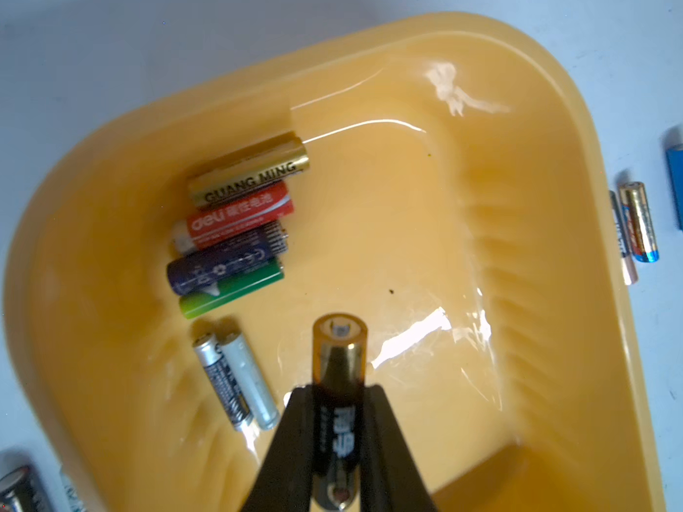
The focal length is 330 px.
Question: From the wrist camera view, how far is the black-and-copper battery near (339, 351) from the fingertips?
Answer: 2.7 cm.

